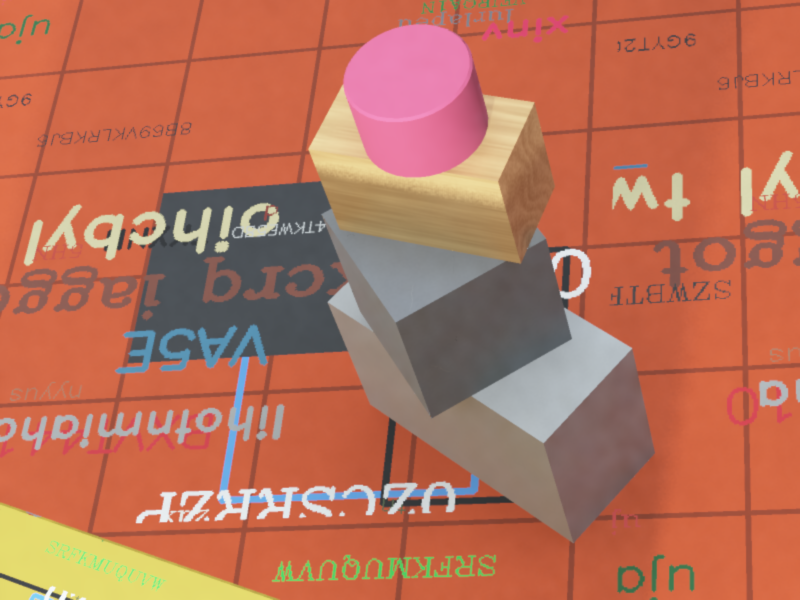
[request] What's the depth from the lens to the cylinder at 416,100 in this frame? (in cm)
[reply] 46.2 centimeters
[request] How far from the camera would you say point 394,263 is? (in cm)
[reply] 50.5 centimeters
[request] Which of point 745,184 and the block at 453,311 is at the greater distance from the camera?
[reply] point 745,184
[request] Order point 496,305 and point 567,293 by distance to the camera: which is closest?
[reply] point 496,305
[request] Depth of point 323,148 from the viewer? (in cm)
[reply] 49.0 centimeters
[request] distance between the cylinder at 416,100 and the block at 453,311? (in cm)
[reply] 6.5 centimeters
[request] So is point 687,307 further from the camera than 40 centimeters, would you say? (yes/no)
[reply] yes
